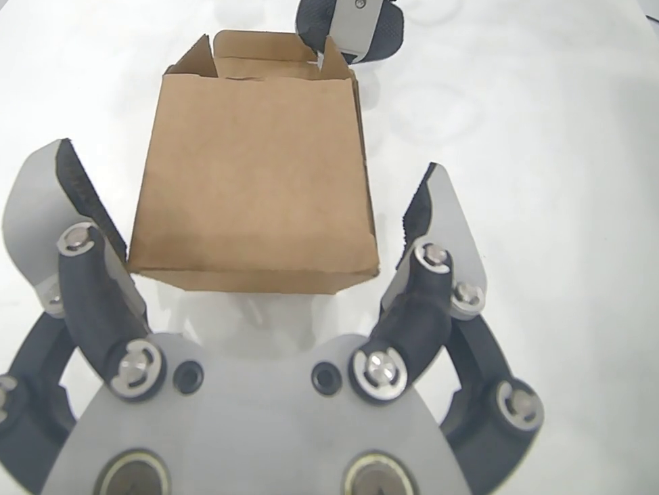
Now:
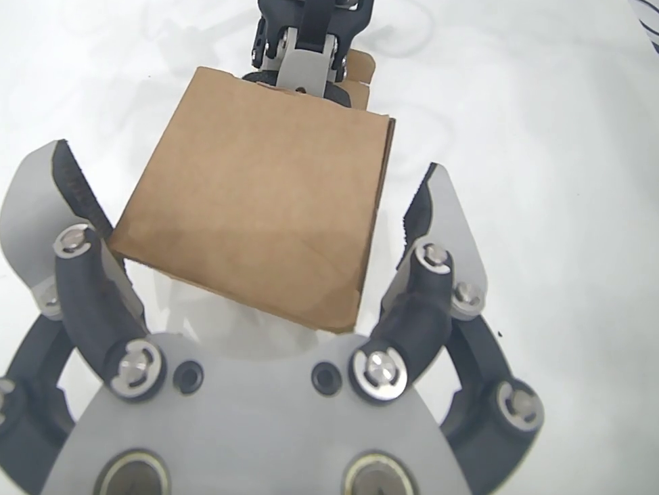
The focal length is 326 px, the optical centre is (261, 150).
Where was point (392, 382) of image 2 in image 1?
on the gripper
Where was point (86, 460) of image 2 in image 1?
on the gripper
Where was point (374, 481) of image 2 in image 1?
on the gripper
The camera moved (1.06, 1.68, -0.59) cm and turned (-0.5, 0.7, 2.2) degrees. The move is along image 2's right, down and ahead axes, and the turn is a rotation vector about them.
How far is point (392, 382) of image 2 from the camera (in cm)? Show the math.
Same point in image 1: it moves with the camera, so can't triangulate
Depth ≈ 5.5 cm
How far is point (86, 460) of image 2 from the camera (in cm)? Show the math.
Same point in image 1: it moves with the camera, so can't triangulate
Depth ≈ 4.7 cm
